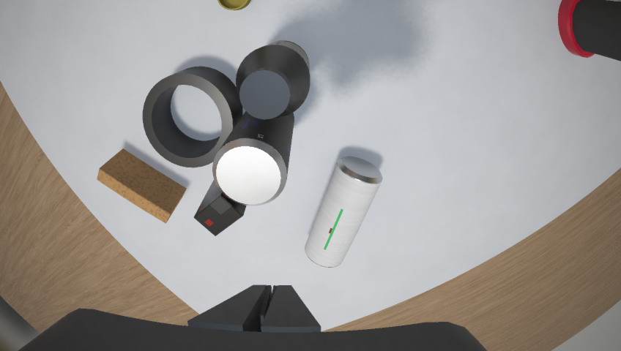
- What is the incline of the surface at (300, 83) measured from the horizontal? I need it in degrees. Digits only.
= 63
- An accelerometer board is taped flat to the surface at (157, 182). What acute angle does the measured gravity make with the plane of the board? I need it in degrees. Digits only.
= 0
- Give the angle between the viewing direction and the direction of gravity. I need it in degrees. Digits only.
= 28
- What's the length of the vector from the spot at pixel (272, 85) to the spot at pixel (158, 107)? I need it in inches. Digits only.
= 7
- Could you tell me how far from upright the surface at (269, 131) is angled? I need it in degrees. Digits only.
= 0
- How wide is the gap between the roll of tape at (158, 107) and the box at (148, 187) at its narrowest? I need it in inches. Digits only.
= 2
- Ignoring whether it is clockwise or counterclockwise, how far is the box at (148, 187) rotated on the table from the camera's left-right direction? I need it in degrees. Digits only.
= 35
